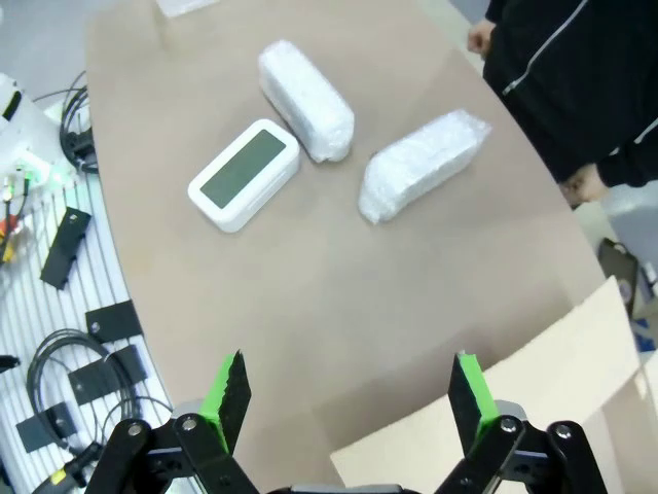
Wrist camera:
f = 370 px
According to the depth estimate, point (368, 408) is 39.8 centimeters from the camera.
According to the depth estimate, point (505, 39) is 54.1 centimeters from the camera.
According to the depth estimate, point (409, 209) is 45.8 centimeters from the camera.
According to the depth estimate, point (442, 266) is 44.1 centimeters from the camera.
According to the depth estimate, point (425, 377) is 40.8 centimeters from the camera.
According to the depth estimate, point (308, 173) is 46.6 centimeters from the camera.
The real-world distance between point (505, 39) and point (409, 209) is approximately 40.4 centimeters.
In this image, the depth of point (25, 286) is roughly 55.7 centimeters.
